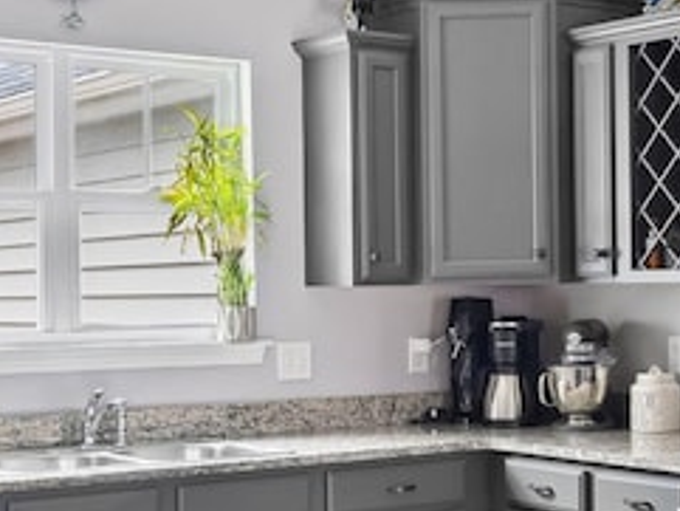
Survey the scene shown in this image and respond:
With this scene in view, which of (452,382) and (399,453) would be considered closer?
(399,453)

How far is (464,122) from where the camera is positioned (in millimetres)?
4871

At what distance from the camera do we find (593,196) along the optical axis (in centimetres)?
472

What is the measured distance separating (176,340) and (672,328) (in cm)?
157

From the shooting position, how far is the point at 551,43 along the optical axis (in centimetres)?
478

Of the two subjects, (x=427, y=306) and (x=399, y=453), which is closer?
(x=399, y=453)

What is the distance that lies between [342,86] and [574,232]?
86cm

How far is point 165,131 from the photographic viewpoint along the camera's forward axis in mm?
5056

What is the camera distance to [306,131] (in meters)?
5.16

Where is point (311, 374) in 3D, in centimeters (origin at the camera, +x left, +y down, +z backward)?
(9, 39, -516)

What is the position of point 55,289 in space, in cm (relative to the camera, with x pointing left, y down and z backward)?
(84, 10, -482)

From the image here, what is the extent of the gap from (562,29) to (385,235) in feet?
2.80

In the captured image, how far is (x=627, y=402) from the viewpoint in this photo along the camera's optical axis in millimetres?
5021

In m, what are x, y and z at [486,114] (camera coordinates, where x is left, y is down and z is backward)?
(-0.46, -0.44, -4.85)

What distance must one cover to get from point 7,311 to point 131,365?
1.28 feet

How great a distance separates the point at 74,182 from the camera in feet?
16.0

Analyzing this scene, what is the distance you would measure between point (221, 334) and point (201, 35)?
0.94 meters

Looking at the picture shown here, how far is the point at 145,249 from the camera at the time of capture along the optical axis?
5011 mm

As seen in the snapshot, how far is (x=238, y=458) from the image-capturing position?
4384 mm

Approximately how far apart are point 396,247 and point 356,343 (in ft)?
1.47
